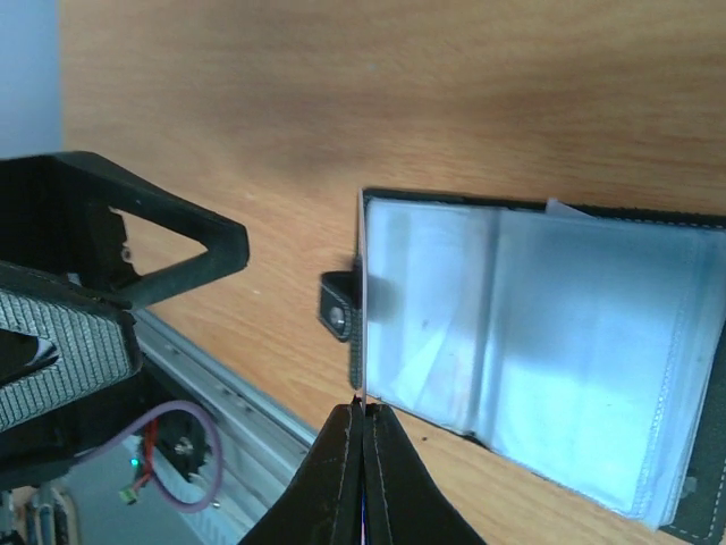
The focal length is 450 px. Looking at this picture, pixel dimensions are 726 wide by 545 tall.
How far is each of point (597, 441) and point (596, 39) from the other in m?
0.134

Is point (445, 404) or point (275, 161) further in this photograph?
point (275, 161)

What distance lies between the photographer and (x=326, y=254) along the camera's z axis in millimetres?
243

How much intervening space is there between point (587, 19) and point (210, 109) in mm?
235

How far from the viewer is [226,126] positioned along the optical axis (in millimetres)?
291

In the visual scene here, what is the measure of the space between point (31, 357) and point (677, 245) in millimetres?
173

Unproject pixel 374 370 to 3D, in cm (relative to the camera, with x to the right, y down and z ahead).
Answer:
(0.7, 4.9, 21.7)

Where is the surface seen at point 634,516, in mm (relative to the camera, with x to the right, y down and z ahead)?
(89, 80, 143)

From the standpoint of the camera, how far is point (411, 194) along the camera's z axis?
0.200m

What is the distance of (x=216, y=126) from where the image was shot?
0.299 metres

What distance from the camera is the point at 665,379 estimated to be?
5.27 inches

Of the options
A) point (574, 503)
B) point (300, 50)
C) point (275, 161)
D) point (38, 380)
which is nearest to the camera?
point (38, 380)

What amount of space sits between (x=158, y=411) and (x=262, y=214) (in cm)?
20.2

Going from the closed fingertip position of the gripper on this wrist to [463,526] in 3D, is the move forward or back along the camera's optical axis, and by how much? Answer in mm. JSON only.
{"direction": "back", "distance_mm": 43}

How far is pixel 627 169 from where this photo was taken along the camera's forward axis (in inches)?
5.72

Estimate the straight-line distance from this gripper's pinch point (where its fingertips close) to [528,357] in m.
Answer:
0.092

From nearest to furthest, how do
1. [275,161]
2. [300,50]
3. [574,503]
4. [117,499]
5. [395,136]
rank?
[574,503], [395,136], [300,50], [275,161], [117,499]

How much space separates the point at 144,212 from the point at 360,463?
133 millimetres

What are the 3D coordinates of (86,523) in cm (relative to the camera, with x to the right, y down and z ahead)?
(-36.6, 34.1, 59.1)

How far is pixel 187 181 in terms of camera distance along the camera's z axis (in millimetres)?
331

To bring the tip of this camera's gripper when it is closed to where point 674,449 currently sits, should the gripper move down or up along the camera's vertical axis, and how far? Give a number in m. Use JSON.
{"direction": "down", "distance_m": 0.021}

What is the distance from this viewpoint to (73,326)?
0.092 m

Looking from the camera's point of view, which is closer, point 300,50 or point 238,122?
point 300,50

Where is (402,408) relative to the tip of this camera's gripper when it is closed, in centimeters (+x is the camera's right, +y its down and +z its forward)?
(1.9, 3.1, 11.3)

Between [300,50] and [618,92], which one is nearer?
[618,92]

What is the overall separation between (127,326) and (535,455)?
0.146 metres

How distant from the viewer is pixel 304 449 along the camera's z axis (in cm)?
28.2
